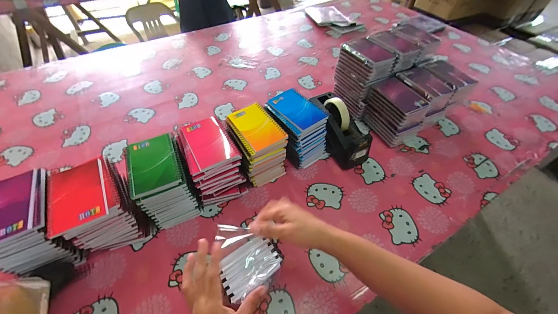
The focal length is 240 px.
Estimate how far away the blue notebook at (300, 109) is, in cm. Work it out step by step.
Edge pixels: (279, 93), (316, 127)
Real size ≈ 11.9 cm
Size in the image = √((316 − 279)² + (127 − 93)²) = 50 px
Depth = focal length × real size ÷ size in the image = 240 × 11.9 ÷ 50 = 57.1 cm
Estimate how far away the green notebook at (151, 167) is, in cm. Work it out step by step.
Edge pixels: (127, 173), (178, 157)
Real size ≈ 10.3 cm
Size in the image = √((178 − 127)² + (173 − 157)²) = 53 px
Depth = focal length × real size ÷ size in the image = 240 × 10.3 ÷ 53 = 46.6 cm
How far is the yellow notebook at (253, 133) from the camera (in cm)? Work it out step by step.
Edge pixels: (245, 107), (273, 150)
Real size ≈ 11.5 cm
Size in the image = √((273 − 245)² + (150 − 107)²) = 51 px
Depth = focal length × real size ÷ size in the image = 240 × 11.5 ÷ 51 = 54.1 cm
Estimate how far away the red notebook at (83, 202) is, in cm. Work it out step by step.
Edge pixels: (46, 223), (119, 197)
Real size ≈ 13.4 cm
Size in the image = √((119 − 46)² + (223 − 197)²) = 77 px
Depth = focal length × real size ÷ size in the image = 240 × 13.4 ÷ 77 = 41.8 cm
